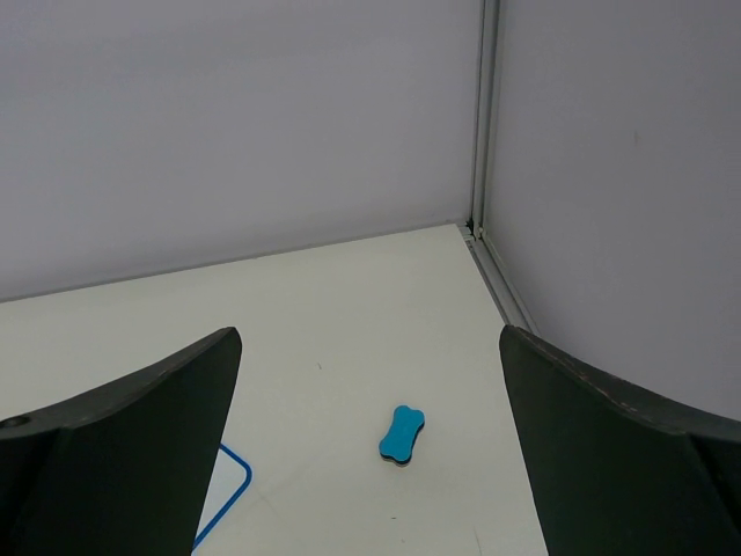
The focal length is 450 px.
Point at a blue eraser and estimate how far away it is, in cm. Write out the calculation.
Location: (397, 445)
Edge pixels: (391, 460), (411, 409)
Size in pixels = sqrt((411 - 391)^2 + (460 - 409)^2) = 55 px
Real size ≈ 6.9 cm
Distance from the camera = focal length * real size / size in pixels = 450 * 6.9 / 55 = 56.5 cm
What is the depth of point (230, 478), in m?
0.56
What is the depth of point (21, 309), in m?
0.84
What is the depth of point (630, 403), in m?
0.09
